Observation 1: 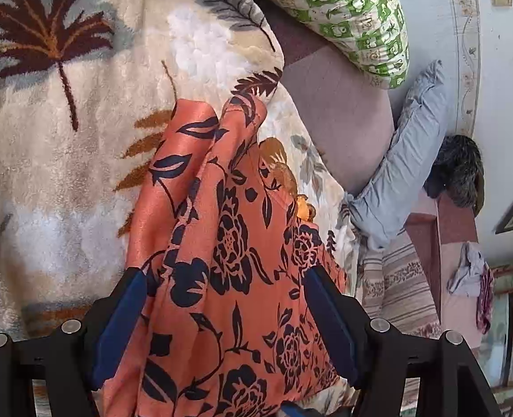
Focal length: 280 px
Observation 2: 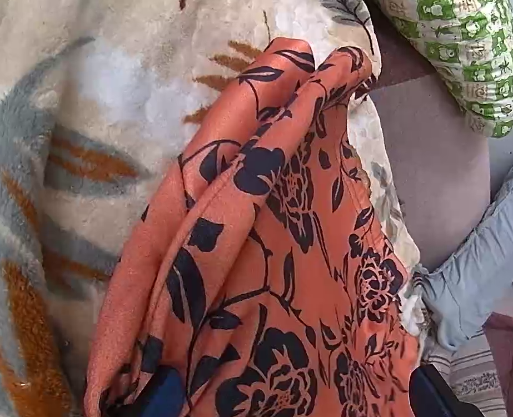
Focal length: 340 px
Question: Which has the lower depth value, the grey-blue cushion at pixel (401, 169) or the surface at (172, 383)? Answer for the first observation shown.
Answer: surface at (172, 383)

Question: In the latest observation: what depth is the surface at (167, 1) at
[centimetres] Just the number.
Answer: 15.7

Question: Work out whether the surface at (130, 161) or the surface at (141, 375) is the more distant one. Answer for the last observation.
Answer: surface at (130, 161)

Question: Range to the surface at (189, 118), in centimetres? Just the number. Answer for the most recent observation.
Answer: 17.0

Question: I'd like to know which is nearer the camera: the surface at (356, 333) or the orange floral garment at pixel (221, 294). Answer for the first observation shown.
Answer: surface at (356, 333)

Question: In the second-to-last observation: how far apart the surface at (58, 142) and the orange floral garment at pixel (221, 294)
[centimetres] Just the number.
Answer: 14.5

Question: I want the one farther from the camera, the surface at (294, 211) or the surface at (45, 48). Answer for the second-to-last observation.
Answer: surface at (294, 211)

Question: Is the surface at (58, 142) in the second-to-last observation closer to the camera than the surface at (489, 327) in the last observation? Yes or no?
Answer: Yes.

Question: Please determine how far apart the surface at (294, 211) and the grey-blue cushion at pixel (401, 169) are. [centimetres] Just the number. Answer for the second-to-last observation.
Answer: 49.0

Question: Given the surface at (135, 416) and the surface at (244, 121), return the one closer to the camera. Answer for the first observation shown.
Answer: surface at (135, 416)

